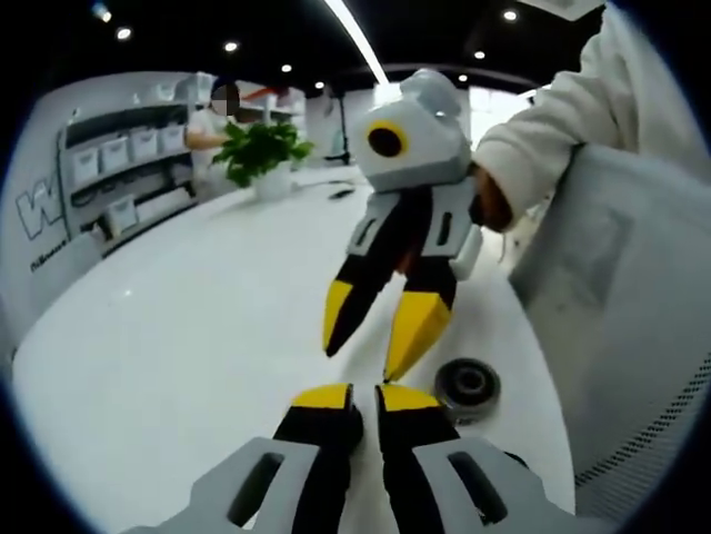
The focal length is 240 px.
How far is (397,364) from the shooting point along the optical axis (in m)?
0.110

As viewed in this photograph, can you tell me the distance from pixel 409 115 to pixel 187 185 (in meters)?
2.972

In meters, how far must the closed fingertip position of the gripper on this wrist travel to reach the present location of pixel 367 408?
0.026

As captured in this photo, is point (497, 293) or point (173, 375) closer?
point (173, 375)

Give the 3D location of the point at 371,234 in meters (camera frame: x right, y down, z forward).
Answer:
(0.008, -0.028, 0.166)

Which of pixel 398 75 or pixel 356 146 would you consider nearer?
pixel 356 146

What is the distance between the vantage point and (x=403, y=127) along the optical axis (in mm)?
122

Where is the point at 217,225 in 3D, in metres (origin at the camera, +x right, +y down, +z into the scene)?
(-0.387, -0.131, 0.544)

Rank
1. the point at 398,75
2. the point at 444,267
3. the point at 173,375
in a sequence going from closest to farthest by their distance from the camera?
the point at 444,267 → the point at 173,375 → the point at 398,75

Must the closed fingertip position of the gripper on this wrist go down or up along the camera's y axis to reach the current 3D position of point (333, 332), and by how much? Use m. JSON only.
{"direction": "up", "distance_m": 0.023}

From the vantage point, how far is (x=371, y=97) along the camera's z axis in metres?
3.974

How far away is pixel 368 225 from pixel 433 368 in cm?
11.5

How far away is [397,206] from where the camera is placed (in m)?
0.166

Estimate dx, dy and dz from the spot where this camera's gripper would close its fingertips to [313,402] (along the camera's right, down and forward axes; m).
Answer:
(-0.022, -0.007, -0.031)

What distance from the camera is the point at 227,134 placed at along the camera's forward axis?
0.608m

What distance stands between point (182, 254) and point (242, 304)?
294 mm

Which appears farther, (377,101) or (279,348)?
(377,101)

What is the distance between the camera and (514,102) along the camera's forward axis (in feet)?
10.394

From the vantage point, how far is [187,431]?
100 mm

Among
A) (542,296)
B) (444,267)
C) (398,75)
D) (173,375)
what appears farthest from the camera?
(398,75)

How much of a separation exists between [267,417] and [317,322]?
9.7 centimetres

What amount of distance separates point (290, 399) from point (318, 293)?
0.403 ft

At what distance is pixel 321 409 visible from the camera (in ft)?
0.257

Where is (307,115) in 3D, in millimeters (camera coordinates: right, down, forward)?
(-1148, -3389, 4142)

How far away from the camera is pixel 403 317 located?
0.118 meters

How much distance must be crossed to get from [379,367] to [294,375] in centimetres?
6.0

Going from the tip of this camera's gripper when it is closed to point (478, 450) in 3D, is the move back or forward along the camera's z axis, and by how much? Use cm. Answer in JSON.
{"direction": "back", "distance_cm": 6.7}
